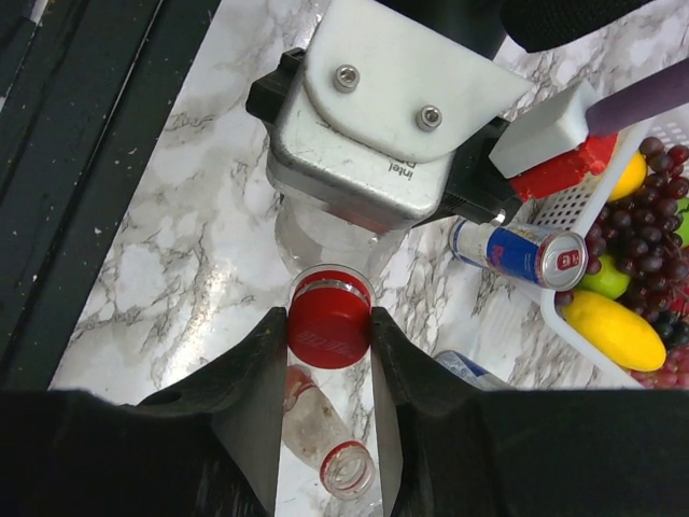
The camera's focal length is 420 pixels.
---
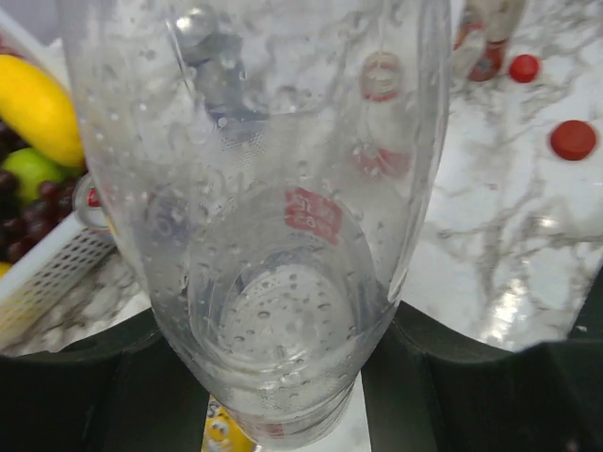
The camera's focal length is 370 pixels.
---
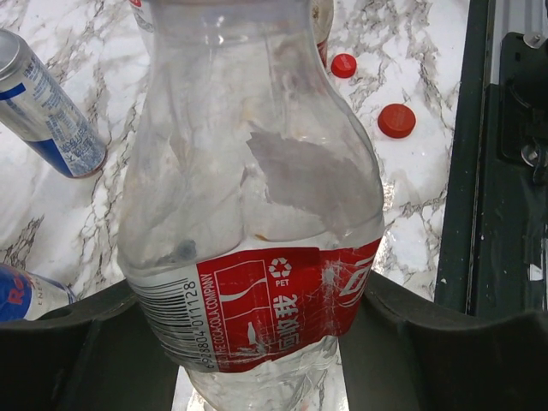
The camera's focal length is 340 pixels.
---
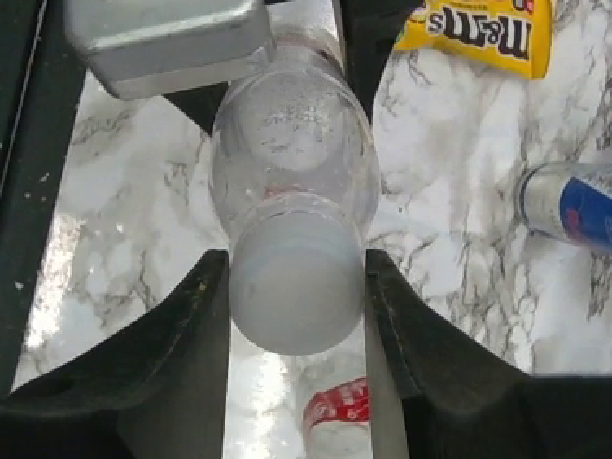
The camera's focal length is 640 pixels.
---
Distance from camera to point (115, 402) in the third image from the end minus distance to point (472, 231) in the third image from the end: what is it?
My estimate is -277 millimeters.
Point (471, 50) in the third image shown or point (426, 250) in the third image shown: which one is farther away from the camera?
That would be point (471, 50) in the third image shown.
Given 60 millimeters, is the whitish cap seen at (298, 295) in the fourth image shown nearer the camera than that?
No.
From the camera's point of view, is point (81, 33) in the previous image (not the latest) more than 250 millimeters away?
Yes.
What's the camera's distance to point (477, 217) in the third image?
Maybe 342 millimeters.
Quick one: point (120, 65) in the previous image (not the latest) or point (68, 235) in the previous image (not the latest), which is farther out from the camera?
Point (120, 65) in the previous image (not the latest) is deeper.
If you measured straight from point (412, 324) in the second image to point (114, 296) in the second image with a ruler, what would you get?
The distance is about 353 millimeters.
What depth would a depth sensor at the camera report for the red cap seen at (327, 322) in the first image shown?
133 millimeters from the camera.
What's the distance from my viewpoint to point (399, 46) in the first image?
Estimated at 94 millimeters.
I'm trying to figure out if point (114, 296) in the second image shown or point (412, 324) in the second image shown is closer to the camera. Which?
That would be point (412, 324) in the second image shown.
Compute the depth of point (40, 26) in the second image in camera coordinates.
Depth: 501 millimeters.
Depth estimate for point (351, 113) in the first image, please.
91 millimeters from the camera.
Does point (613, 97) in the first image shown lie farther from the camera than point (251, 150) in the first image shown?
No.
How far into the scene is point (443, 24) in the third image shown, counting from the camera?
It's 445 millimeters away.
